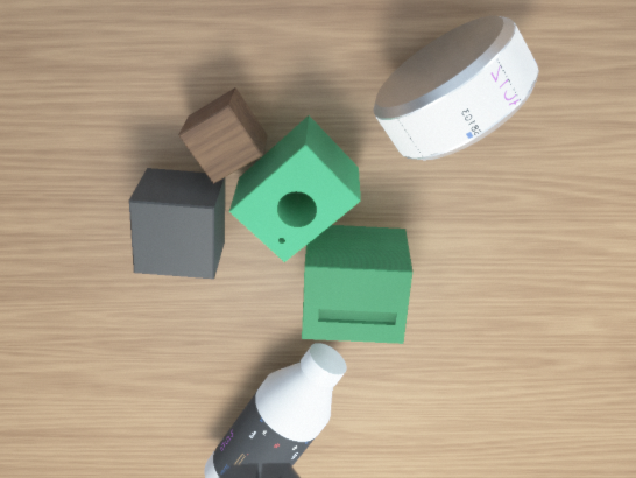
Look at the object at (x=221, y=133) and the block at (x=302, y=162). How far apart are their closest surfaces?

0.8 centimetres

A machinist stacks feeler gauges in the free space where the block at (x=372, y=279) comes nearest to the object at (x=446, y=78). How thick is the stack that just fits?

7.0 centimetres

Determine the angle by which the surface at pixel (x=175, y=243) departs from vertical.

90 deg

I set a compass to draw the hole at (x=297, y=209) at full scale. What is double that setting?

2.3 centimetres

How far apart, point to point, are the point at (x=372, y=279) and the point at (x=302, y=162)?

8.3 centimetres

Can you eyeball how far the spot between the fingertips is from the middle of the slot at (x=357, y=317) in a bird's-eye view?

16.8 centimetres

